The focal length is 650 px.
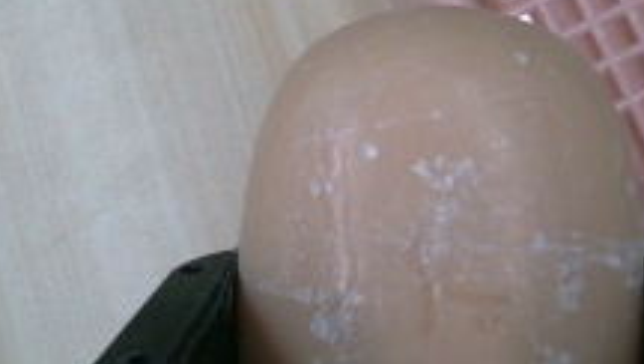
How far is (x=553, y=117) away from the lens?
72 millimetres

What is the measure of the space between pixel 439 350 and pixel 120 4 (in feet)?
0.45

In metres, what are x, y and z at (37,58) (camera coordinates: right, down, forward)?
(-0.072, -0.031, 0.173)

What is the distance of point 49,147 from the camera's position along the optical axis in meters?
0.17

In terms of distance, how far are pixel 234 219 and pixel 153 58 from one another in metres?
0.05

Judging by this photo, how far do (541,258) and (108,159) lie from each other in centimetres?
12.7

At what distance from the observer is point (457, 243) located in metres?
0.07

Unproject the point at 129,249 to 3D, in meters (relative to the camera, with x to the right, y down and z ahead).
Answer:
(-0.048, 0.017, 0.165)

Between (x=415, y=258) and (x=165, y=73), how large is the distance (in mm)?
117

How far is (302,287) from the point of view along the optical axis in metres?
0.07

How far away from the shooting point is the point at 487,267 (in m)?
0.07

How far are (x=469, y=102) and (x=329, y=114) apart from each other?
1.6 centimetres

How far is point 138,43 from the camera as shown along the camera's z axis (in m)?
0.17

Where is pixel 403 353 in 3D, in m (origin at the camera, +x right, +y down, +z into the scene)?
(0.009, 0.019, 0.069)

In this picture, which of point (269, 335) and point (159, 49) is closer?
point (269, 335)

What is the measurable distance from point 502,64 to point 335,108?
0.02 metres

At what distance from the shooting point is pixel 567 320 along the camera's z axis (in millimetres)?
69

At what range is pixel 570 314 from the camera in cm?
6.9

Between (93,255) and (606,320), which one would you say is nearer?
(606,320)

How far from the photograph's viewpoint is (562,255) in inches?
2.70

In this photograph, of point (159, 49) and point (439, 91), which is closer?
point (439, 91)
